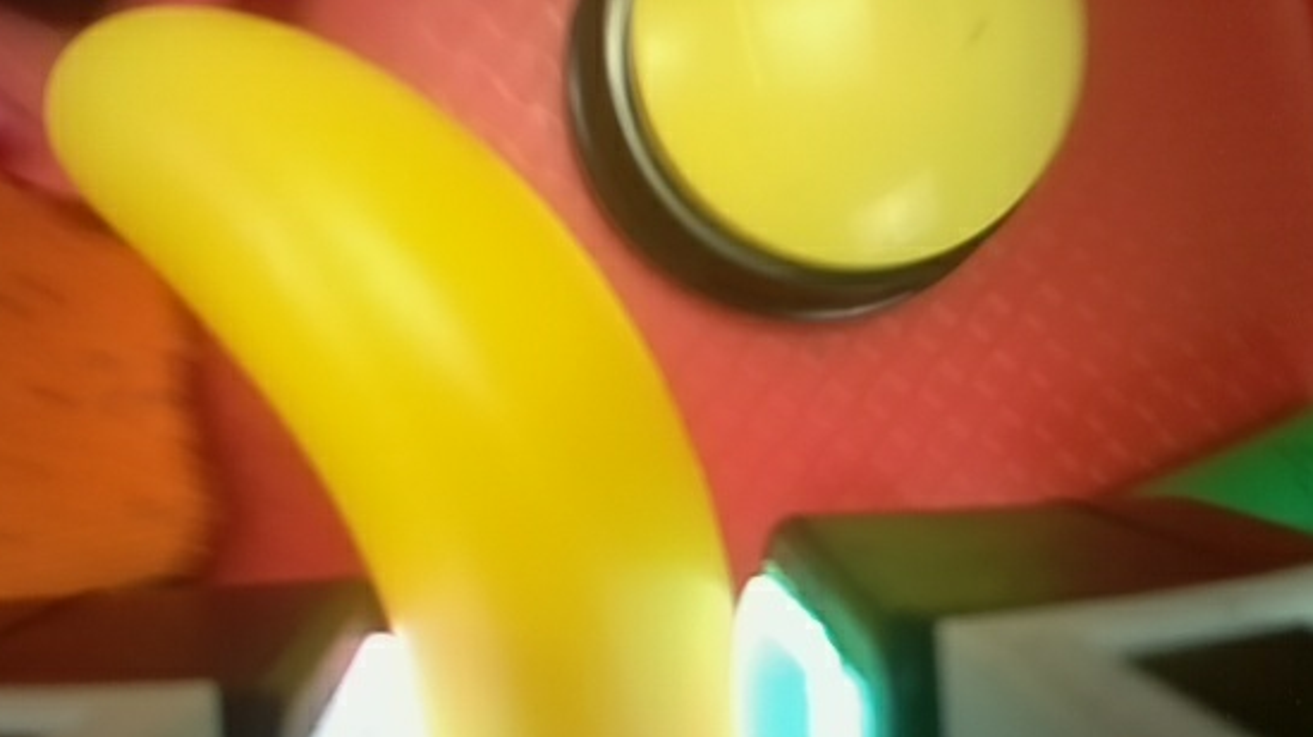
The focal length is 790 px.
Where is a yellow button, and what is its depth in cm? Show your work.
Location: (857, 56)
Endpoints: (630, 29), (1084, 29)
Size in the image = 1084 - 630 = 454 px
Actual size ≈ 7.0 cm
Depth = focal length · actual size / size in the image = 790 · 7.0 / 454 = 12.2 cm
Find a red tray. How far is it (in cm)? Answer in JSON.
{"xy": [1175, 295], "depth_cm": 15.6}
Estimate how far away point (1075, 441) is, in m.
0.157
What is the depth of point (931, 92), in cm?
11.5
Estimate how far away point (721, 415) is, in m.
0.154
